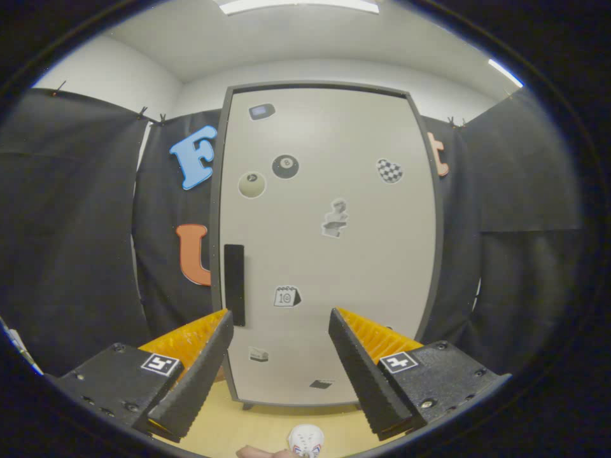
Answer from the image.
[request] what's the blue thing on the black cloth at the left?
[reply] it's a big blue letter f.
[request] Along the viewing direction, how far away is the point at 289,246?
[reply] 30.8 centimetres
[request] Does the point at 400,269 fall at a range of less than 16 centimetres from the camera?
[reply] No
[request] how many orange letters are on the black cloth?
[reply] two
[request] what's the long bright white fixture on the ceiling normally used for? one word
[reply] lighting
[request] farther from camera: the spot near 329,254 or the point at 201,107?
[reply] The point at 201,107
